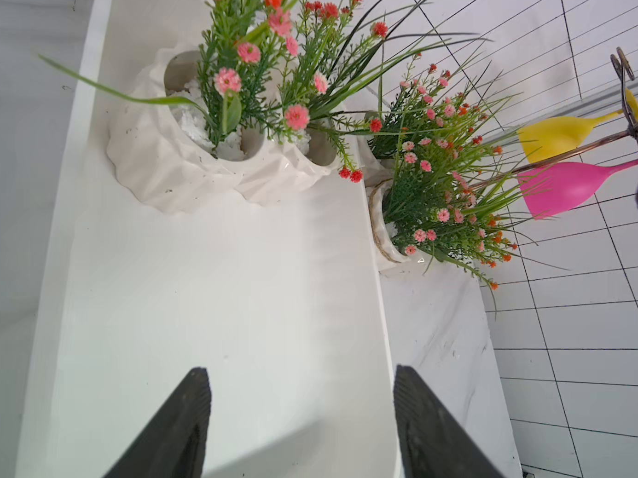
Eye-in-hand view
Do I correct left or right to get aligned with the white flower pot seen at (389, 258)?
right
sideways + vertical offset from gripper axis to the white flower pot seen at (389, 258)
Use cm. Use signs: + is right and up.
(9.8, -10.2)
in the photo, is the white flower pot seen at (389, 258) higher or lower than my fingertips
higher
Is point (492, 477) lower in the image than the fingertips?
yes
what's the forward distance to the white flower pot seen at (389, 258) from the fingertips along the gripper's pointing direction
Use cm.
19.9
